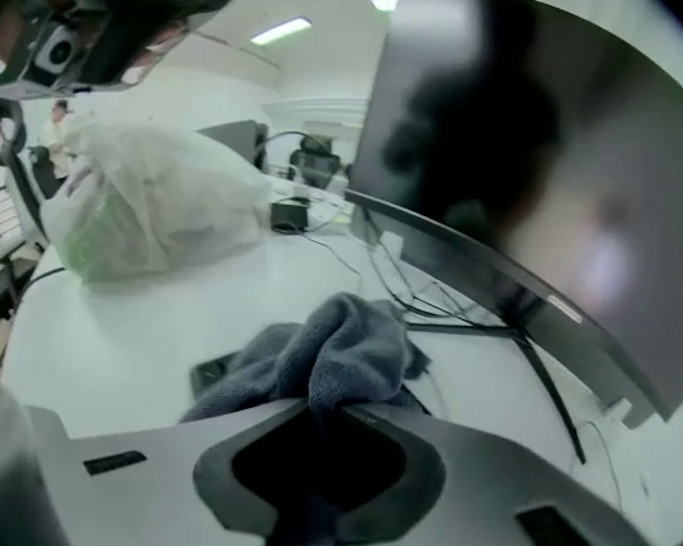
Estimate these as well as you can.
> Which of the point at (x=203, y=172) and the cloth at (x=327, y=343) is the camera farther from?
The farther one is the point at (x=203, y=172).
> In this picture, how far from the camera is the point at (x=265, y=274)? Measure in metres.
Looks like 0.249 metres.
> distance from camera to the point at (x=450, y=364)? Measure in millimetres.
Around 189 millimetres.
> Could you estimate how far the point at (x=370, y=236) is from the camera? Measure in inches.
The depth is 16.1 inches.
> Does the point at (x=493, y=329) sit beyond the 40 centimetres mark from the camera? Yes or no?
No
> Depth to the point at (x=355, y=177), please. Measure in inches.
10.5 inches.
